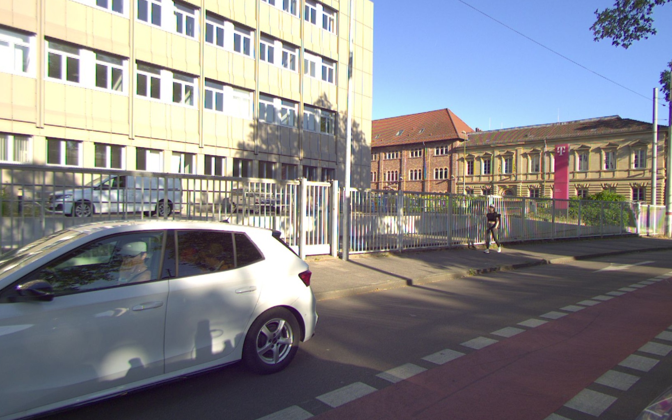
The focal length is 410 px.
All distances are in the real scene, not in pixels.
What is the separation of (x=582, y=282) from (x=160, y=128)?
25158 mm

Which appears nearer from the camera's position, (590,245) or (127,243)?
(127,243)

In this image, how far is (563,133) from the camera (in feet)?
167

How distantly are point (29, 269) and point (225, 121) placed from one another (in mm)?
28846

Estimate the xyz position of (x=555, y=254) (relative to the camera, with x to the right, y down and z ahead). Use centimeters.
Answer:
(740, 145, 1385)

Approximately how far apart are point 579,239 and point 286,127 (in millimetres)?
23009

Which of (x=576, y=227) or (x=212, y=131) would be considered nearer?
(x=576, y=227)

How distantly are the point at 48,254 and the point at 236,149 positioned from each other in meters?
28.8

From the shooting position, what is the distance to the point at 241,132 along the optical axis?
102ft

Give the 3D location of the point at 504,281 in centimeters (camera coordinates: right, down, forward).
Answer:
(367, 149, 892)

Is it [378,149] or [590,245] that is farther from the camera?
[378,149]

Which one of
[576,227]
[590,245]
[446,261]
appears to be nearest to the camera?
[446,261]

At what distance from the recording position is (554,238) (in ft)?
61.1

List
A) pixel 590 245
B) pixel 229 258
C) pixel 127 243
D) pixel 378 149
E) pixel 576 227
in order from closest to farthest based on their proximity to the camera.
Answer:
pixel 127 243
pixel 229 258
pixel 590 245
pixel 576 227
pixel 378 149

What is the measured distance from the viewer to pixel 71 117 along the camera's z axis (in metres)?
22.7

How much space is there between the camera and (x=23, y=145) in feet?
70.6

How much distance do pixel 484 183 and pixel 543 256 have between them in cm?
4752

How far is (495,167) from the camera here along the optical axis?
56.9 metres

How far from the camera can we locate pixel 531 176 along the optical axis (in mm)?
53490

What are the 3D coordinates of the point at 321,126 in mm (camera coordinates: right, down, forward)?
(-1572, -8744, 44188)

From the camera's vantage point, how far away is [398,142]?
223 ft

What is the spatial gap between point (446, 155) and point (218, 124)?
41.3 metres

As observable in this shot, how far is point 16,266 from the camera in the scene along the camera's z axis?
2750 millimetres
